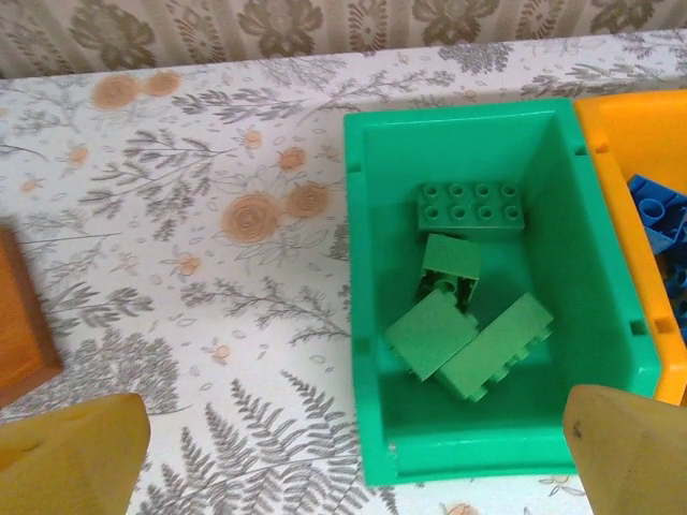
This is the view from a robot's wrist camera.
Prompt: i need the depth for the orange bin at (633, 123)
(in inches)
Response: 8.8 in

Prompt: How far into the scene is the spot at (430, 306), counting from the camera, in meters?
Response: 0.221 m

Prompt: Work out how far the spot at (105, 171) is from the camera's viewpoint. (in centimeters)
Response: 31.8 cm

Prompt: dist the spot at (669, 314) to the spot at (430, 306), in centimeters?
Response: 10.2 cm

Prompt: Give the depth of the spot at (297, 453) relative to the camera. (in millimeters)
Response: 230 mm

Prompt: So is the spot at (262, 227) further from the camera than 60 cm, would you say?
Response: nope

